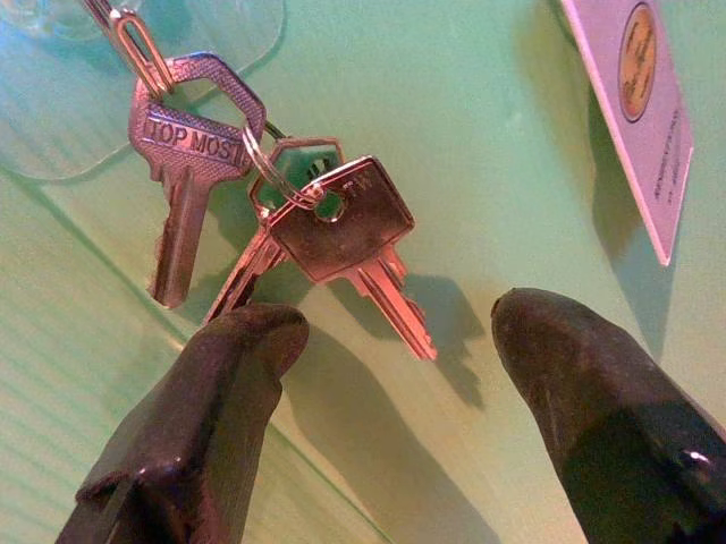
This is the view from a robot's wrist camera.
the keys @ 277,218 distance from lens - 9.0 centimeters
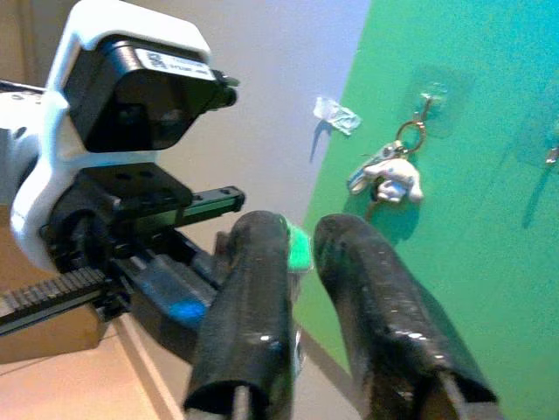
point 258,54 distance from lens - 46.7 centimeters
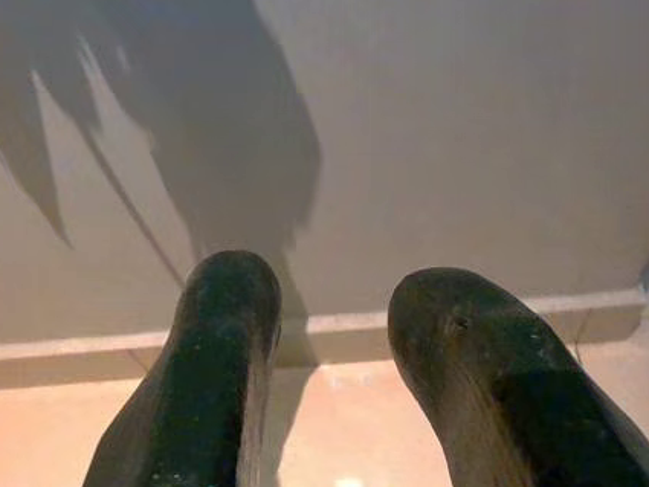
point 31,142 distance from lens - 49.6 centimeters
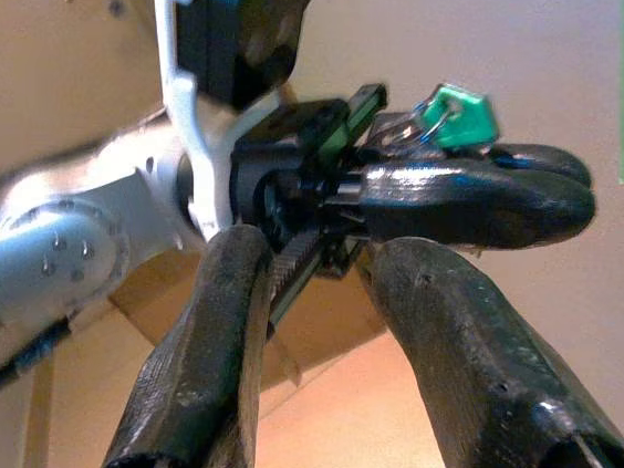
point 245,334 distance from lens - 6.7 centimeters
